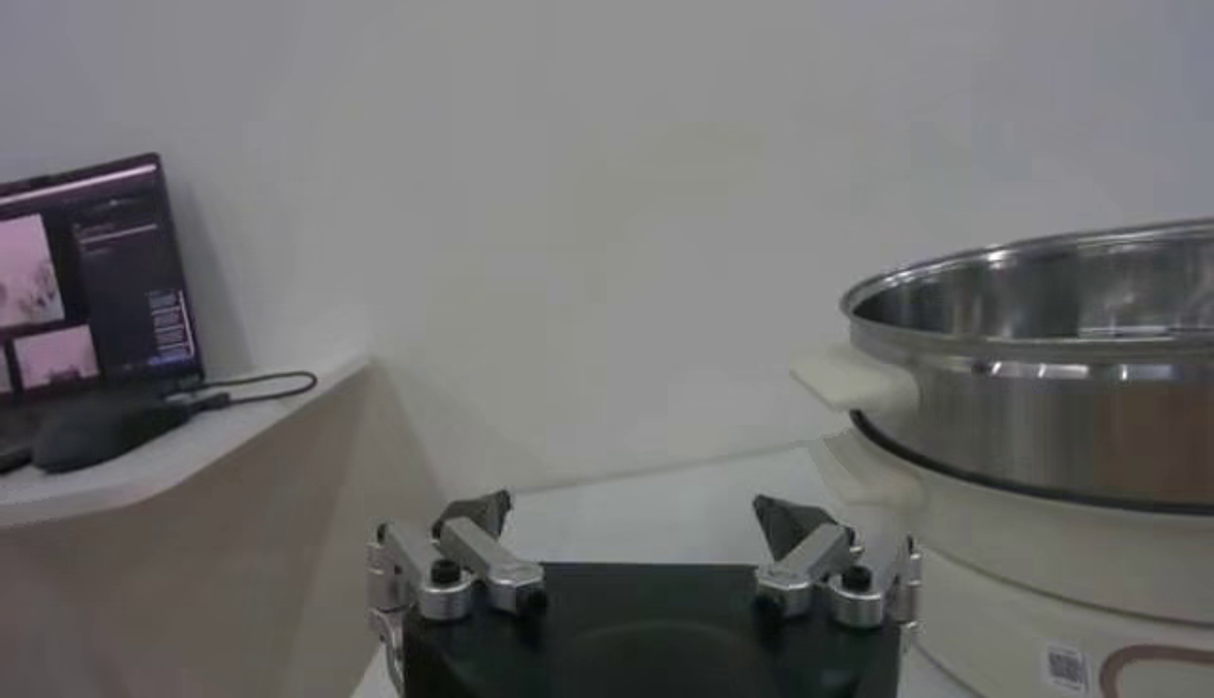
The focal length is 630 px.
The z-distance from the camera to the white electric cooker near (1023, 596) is 31.1 cm.
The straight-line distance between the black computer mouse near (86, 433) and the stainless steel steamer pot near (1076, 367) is 63.2 cm.
